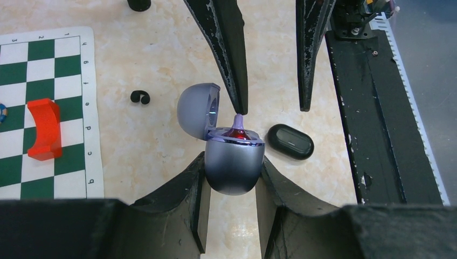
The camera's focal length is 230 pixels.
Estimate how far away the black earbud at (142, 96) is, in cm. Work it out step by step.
True span ≈ 2.6 cm
Edges: (131, 94), (149, 98)
Span in pixels = sqrt((149 - 131)^2 + (98 - 94)^2) = 18 px
Depth = focal length * true span / span in pixels = 230 * 2.6 / 18 = 33.2 cm
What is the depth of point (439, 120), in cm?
37.2
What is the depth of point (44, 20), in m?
0.379
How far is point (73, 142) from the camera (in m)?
0.310
